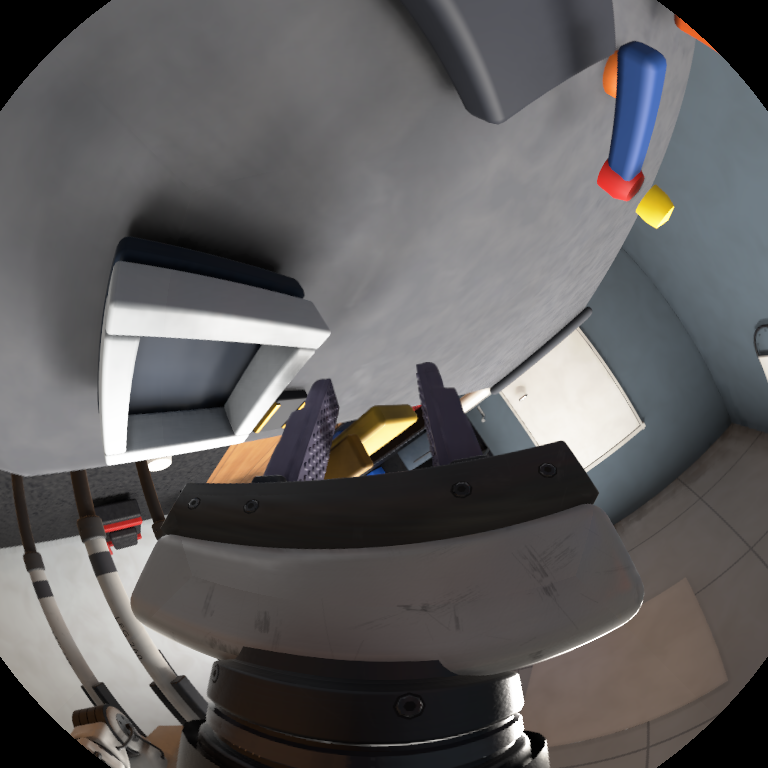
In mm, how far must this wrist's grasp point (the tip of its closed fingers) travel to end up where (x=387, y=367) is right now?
192

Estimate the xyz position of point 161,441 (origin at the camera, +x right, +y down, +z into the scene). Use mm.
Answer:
(-113, 29, 111)

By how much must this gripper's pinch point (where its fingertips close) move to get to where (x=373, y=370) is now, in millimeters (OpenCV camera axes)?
(-8, -17, 173)

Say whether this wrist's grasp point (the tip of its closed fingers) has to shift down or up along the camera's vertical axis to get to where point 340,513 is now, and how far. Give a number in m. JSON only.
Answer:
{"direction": "down", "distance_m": 0.026}

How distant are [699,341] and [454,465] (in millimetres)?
3640

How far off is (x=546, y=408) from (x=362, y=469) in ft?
9.948

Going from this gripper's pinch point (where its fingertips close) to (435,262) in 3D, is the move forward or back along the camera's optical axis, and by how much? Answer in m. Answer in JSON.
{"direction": "forward", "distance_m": 0.051}

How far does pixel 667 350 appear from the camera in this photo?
1917 mm

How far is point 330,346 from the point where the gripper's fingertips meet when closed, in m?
0.090

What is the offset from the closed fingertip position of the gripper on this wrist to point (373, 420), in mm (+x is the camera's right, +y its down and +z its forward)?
(-1, 16, -16)

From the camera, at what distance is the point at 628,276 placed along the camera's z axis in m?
2.104

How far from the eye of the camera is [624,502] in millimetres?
2162

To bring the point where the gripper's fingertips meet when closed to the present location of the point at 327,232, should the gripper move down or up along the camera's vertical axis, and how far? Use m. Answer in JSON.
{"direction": "up", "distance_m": 0.078}

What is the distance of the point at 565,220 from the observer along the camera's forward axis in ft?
0.822

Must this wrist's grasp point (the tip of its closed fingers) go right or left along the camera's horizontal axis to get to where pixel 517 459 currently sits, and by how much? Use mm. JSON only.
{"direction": "right", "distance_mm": 36}

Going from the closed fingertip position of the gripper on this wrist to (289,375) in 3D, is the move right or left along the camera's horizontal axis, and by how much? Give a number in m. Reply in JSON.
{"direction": "left", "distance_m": 0.041}

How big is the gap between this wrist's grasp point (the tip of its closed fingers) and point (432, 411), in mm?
52

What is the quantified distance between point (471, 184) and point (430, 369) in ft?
0.408

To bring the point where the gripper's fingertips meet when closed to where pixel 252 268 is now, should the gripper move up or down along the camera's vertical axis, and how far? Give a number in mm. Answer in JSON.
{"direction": "up", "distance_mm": 51}

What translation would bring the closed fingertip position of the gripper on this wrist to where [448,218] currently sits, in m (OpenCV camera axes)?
(0.047, -0.112, 0.012)
